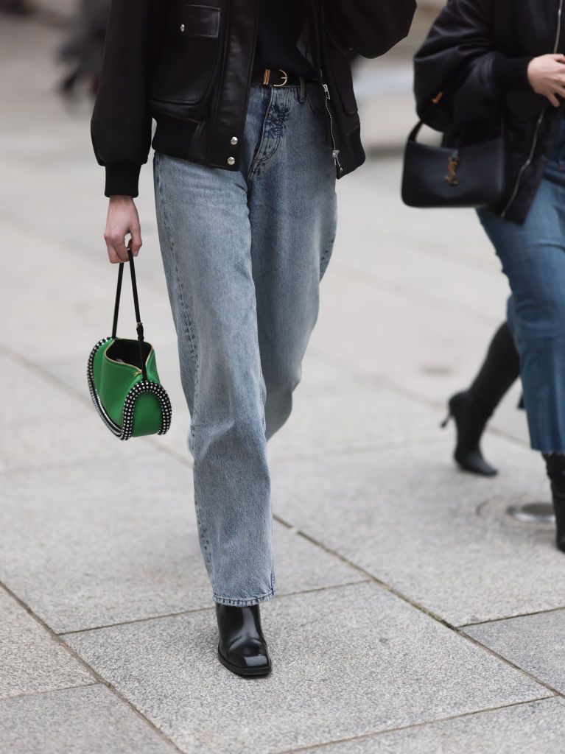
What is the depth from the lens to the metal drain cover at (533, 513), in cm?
876.6
